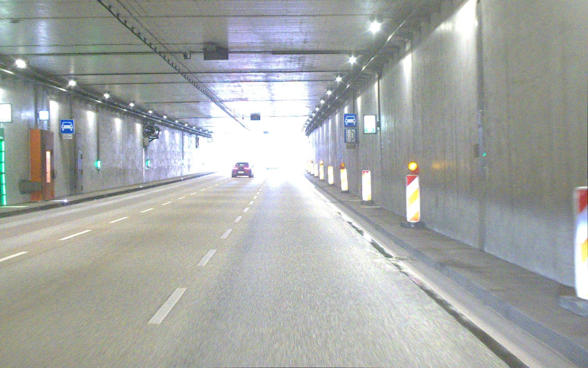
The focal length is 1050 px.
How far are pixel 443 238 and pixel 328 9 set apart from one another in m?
7.62

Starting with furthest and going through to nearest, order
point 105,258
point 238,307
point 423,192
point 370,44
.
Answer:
point 370,44 > point 423,192 > point 105,258 > point 238,307

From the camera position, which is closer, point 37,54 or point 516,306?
point 516,306

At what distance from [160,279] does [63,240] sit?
23.7 ft

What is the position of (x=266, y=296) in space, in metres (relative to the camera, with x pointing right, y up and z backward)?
(-0.30, -1.35, -12.30)

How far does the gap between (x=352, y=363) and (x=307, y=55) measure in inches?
1110

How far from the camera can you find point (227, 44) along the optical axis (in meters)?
32.3

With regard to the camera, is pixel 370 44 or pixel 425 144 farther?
pixel 370 44

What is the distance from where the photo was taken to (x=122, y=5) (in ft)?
77.6

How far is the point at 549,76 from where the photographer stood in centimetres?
1275

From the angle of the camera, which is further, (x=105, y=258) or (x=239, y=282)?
(x=105, y=258)

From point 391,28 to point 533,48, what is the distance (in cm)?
1494

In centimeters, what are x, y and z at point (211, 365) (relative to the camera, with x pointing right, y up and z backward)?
(-62, -142, -810)

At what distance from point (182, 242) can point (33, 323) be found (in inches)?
389

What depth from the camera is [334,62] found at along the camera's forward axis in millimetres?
38838

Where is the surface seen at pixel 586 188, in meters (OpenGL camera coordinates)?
(3.16, -0.09, -11.28)

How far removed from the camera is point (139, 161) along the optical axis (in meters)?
64.1

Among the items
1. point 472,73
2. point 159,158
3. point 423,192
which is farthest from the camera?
point 159,158

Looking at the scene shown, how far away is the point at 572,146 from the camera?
39.0ft

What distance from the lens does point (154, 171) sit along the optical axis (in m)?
71.0

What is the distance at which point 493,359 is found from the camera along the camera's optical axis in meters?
8.30

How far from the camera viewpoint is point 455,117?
20479 millimetres

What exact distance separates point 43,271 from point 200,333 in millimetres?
6022
